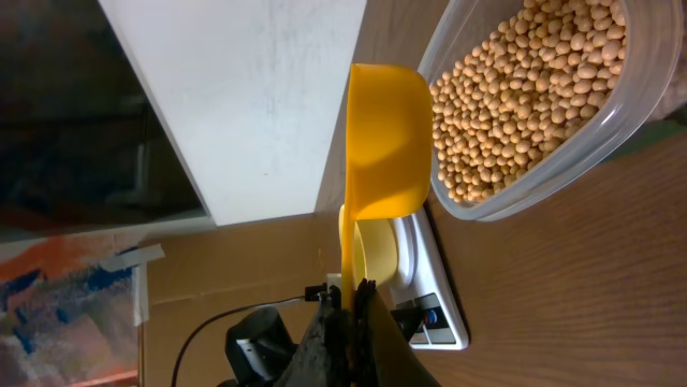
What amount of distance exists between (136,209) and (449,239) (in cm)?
115.0

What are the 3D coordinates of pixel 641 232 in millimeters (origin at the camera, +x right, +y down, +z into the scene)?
(160, 22, 184)

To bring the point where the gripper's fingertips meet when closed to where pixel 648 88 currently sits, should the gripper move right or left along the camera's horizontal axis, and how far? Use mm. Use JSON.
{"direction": "right", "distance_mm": 101}

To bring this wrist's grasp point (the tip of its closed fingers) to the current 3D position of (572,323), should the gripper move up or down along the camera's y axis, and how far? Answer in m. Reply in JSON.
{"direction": "down", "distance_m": 0.054}

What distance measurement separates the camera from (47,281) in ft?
3.52

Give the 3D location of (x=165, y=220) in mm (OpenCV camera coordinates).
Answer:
(-600, 100, 1192)

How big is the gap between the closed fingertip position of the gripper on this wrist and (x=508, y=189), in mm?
122

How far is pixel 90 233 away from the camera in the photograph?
1.14 metres

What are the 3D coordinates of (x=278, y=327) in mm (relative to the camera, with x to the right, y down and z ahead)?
(-71, 155, 397)

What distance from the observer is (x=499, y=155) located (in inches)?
7.95

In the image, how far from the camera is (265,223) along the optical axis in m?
1.25

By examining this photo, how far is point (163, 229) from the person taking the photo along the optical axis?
46.49 inches

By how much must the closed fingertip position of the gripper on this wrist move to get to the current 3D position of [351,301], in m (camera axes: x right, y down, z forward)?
(0.003, -0.008, -0.010)

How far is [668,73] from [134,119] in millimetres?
1492

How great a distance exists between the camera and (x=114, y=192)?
46.97 inches

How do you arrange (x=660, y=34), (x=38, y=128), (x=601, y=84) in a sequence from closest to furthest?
(x=660, y=34) → (x=601, y=84) → (x=38, y=128)

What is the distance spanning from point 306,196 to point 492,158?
95.6 centimetres

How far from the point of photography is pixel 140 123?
4.257ft

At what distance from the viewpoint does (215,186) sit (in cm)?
96.4

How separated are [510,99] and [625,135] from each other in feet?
0.26

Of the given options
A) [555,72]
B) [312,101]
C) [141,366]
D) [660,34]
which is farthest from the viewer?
[141,366]

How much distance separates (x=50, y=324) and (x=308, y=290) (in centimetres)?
103.7

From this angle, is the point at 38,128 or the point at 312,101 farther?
the point at 38,128

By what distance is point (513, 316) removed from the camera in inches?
11.48

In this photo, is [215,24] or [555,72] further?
[215,24]

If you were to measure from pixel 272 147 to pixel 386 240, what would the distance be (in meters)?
0.50
